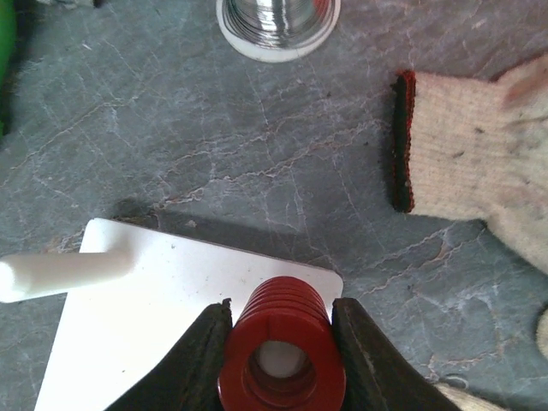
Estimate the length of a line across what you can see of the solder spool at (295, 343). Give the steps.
Physical span ≈ 2.6 cm
Edge pixels: (226, 343), (335, 343)
Apparent span = 335 - 226 = 109 px
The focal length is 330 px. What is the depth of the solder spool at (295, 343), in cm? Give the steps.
Depth = focal length · physical span / apparent span = 330 · 2.6 / 109 = 7.9 cm
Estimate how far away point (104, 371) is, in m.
0.15
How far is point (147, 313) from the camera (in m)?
0.15
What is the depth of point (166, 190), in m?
0.17
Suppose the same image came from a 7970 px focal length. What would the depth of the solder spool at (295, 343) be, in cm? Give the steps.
Depth = focal length · physical span / apparent span = 7970 · 2.6 / 109 = 190.1 cm
